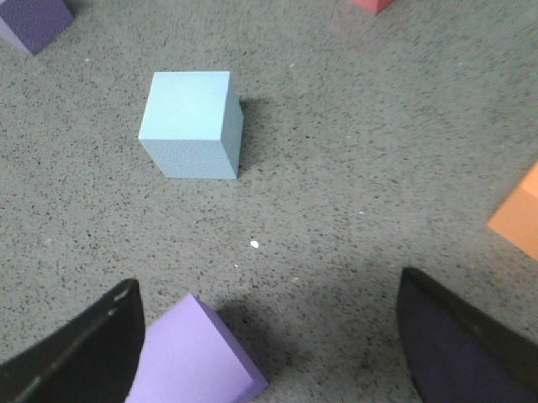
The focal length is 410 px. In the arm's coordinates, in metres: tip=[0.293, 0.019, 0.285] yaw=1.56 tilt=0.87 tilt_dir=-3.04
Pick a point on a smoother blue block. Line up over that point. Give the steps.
Smoother blue block: pixel (191, 129)
Spot straight below the gripper: (314, 370)
Error right in the image ~ -0.071 m
Error up in the image ~ 0.151 m
Image right, in the arm's axes = (cos(yaw), sin(yaw)) = (cos(1.56), sin(1.56)) = (0.011, 1.000)
Image up, in the arm's axes = (-sin(yaw), cos(yaw)) = (-1.000, 0.011)
Move = error right * image right + error up * image up = -0.071 * (0.011, 1.000) + 0.151 * (-1.000, 0.011) = (-0.152, -0.069) m
Goal = tip + move = (0.293, 0.019) + (-0.152, -0.069) = (0.141, -0.050) m
Distance to move = sqrt((-0.152)**2 + (-0.069)**2) = 0.167 m
Already lined up (within 0.02 m)? 0.167 >= 0.02, so no
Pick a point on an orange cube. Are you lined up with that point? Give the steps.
Orange cube: pixel (514, 222)
Spot straight below the gripper: (314, 370)
Error right in the image ~ 0.136 m
Error up in the image ~ 0.081 m
Image right, in the arm's axes = (cos(yaw), sin(yaw)) = (cos(1.56), sin(1.56)) = (0.011, 1.000)
Image up, in the arm's axes = (-sin(yaw), cos(yaw)) = (-1.000, 0.011)
Move = error right * image right + error up * image up = 0.136 * (0.011, 1.000) + 0.081 * (-1.000, 0.011) = (-0.080, 0.137) m
Goal = tip + move = (0.293, 0.019) + (-0.080, 0.137) = (0.213, 0.156) m
Distance to move = sqrt((-0.080)**2 + 0.137**2) = 0.159 m
Lined up (within 0.02 m)? 0.159 >= 0.02, so no
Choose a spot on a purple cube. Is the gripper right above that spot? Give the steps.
Purple cube: pixel (30, 23)
Spot straight below the gripper: (314, 370)
Error right in the image ~ -0.251 m
Error up in the image ~ 0.318 m
Image right, in the arm's axes = (cos(yaw), sin(yaw)) = (cos(1.56), sin(1.56)) = (0.011, 1.000)
Image up, in the arm's axes = (-sin(yaw), cos(yaw)) = (-1.000, 0.011)
Move = error right * image right + error up * image up = -0.251 * (0.011, 1.000) + 0.318 * (-1.000, 0.011) = (-0.321, -0.248) m
Goal = tip + move = (0.293, 0.019) + (-0.321, -0.248) = (-0.028, -0.229) m
Distance to move = sqrt((-0.321)**2 + (-0.248)**2) = 0.406 m
Lined up (within 0.02 m)? 0.406 >= 0.02, so no
